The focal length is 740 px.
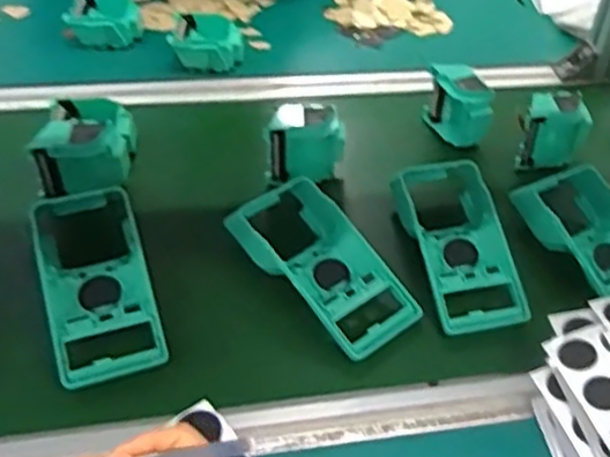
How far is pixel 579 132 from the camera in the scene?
0.79 m

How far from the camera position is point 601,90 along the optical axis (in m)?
0.97

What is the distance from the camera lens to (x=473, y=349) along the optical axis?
0.64 m

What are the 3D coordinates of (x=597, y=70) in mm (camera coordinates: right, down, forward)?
(369, -199, 905)

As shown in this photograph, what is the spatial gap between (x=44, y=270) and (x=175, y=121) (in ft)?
0.94

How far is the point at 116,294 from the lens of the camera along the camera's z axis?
2.131 feet

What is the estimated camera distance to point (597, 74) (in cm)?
91.0

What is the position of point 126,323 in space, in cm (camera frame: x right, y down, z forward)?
(-14.5, 7.8, 62.7)

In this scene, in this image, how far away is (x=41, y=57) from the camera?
92.9 cm

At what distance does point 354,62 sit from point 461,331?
0.43m

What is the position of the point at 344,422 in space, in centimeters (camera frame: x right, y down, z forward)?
(3.1, 15.1, 57.6)

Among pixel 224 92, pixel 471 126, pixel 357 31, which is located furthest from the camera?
pixel 357 31

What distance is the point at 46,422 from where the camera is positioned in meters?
0.58

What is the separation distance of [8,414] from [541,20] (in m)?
0.83

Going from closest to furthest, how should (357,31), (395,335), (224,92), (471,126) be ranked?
1. (395,335)
2. (471,126)
3. (224,92)
4. (357,31)

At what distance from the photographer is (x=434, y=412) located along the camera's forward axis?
0.58m

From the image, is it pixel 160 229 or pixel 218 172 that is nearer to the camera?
pixel 160 229

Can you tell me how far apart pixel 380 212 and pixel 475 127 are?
150mm

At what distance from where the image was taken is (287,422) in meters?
0.58

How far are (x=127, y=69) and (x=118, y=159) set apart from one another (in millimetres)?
241

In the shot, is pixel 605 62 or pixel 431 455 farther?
pixel 605 62

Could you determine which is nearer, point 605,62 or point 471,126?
point 471,126

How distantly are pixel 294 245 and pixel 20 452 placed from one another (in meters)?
0.29
